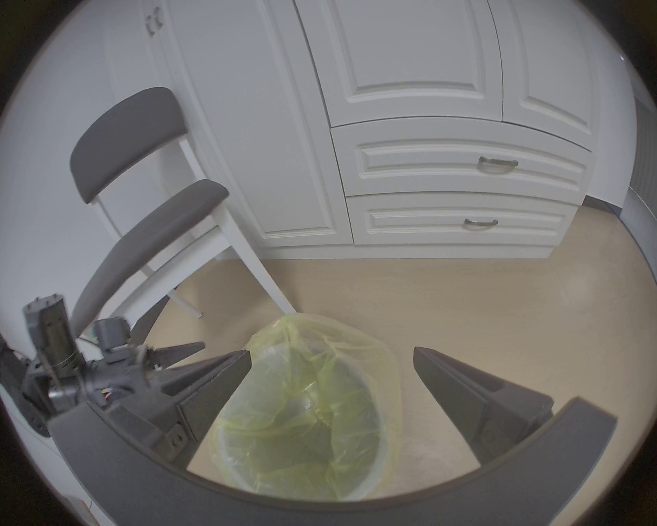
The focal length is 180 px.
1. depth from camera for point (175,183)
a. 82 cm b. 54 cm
b. 54 cm
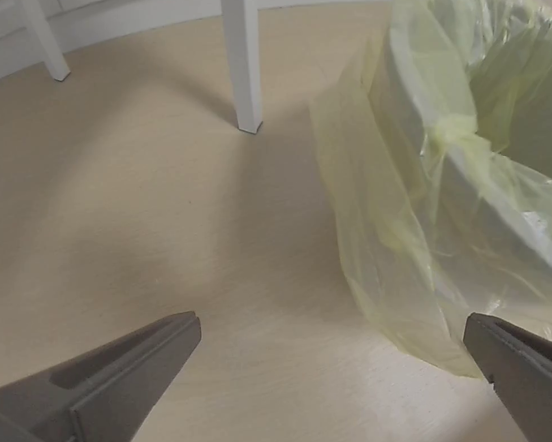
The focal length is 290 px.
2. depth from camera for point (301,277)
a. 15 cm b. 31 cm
b. 31 cm
